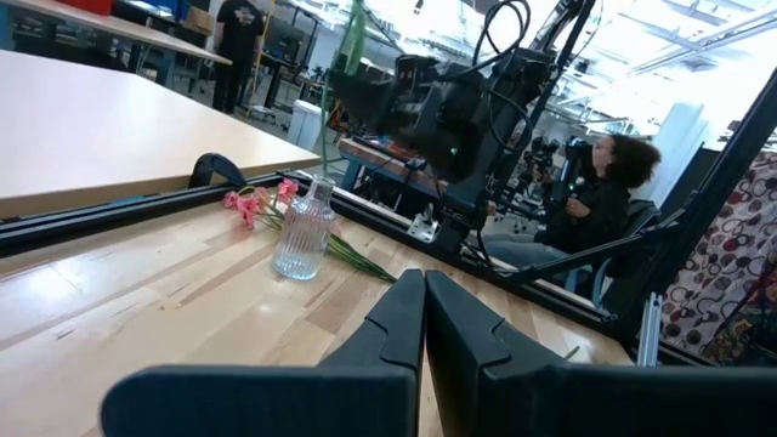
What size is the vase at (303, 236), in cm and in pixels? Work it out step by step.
Actual size: about 13.3 cm
Edge pixels: (290, 277), (324, 176)
Size in the image = sqrt((324 - 290)^2 + (277 - 176)^2) = 107 px
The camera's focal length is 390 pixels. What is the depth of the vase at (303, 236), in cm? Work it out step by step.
Distance from the camera = focal length * actual size / size in the image = 390 * 13.3 / 107 = 48.5 cm
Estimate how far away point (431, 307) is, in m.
0.087
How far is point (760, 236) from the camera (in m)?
2.524
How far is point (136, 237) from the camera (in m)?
0.428
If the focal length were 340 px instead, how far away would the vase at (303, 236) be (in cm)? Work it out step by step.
Distance from the camera = focal length * actual size / size in the image = 340 * 13.3 / 107 = 42.3 cm
